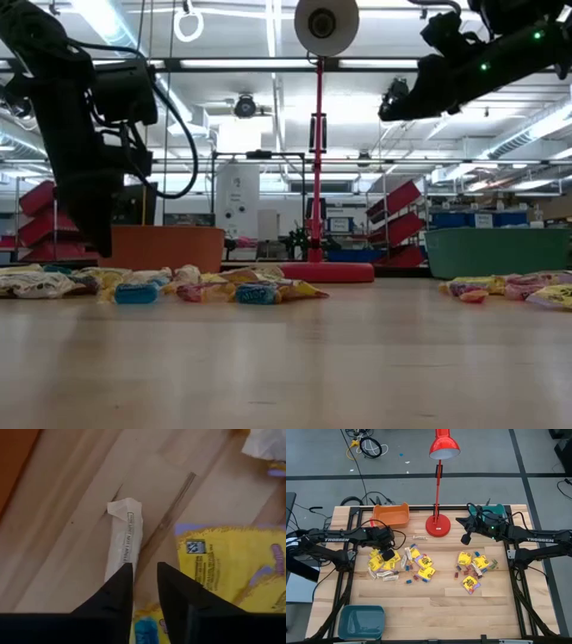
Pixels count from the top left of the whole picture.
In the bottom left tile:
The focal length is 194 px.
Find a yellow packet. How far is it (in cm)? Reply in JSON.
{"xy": [230, 566], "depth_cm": 12.4}
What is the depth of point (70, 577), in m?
0.150
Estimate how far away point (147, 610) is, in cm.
13.8
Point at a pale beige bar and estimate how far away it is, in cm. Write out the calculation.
Pixel: (122, 531)
Edges: (111, 539), (141, 540)
Span in pixels = sqrt((141 - 111)^2 + (540 - 539)^2) = 30 px
True span ≈ 2.2 cm
Depth = focal length * true span / span in pixels = 194 * 2.2 / 30 = 14.2 cm
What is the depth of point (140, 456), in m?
0.142
